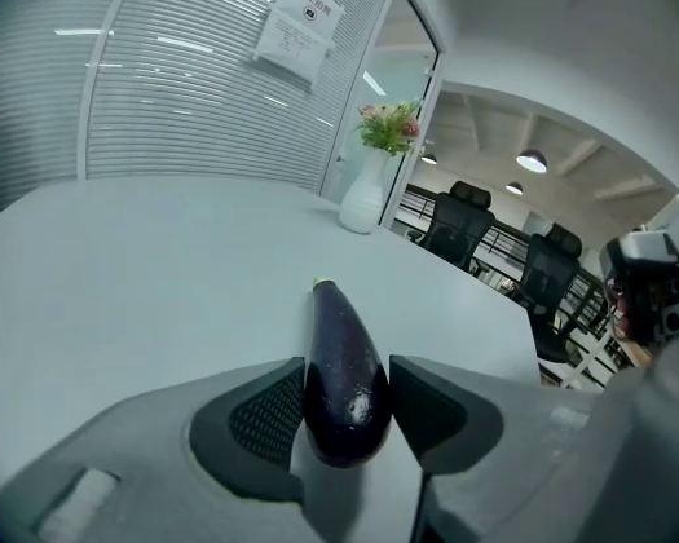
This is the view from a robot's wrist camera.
Q: is the camera less than 0.052 metres away from the eggplant at (x=335, y=330)
[A] No [B] Yes
A: A
Q: So which is further, the point at (x=267, y=128) or the point at (x=321, y=149)?
[A] the point at (x=321, y=149) [B] the point at (x=267, y=128)
A: A
Q: For this image, determine the depth of the point at (x=335, y=385).
[A] 0.063 metres [B] 0.235 metres [C] 0.098 metres [D] 0.151 metres
A: C
